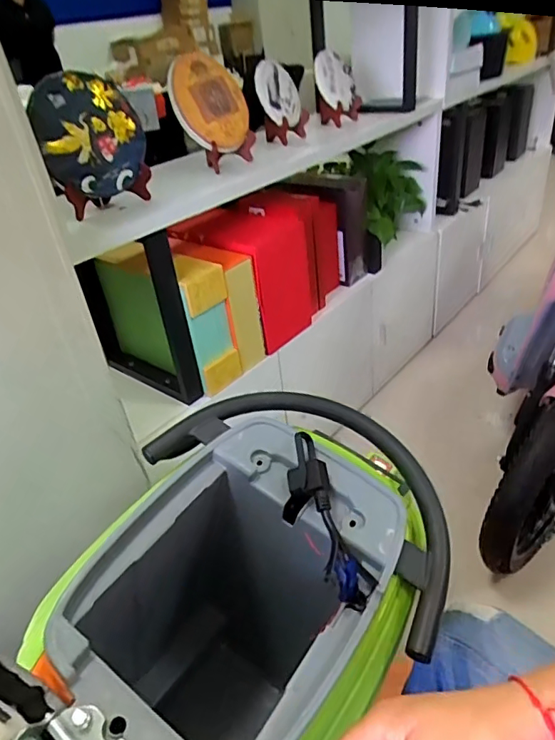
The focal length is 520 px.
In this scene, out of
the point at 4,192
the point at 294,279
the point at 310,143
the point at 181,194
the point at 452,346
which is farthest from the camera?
the point at 452,346

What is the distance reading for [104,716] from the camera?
0.365 meters

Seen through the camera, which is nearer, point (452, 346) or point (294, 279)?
point (294, 279)

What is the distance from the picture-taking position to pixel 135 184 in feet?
2.886

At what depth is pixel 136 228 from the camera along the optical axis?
2.950 ft

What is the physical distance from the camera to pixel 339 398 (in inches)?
58.95

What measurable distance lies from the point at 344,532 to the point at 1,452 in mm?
517

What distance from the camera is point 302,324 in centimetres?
132.0

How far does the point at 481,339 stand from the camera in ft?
5.172

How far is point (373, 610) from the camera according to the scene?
0.426 meters

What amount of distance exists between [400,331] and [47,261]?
107.6cm

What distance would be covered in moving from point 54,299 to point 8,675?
458mm

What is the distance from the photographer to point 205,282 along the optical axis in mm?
903

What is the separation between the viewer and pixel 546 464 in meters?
0.862

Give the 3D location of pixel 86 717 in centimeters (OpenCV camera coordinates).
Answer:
(-13.1, 24.0, 35.5)

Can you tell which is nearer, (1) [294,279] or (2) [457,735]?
(2) [457,735]

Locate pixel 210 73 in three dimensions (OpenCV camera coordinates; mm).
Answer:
(-133, -586, 1019)

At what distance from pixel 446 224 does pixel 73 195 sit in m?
1.245

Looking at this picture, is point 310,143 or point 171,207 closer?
point 171,207

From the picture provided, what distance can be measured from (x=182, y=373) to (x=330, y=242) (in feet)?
1.741

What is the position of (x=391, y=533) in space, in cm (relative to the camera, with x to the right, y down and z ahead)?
(10.5, 15.0, 47.3)

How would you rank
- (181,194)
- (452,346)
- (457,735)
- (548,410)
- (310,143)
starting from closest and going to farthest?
(457,735) < (548,410) < (181,194) < (310,143) < (452,346)

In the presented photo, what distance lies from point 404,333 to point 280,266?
1.777 ft
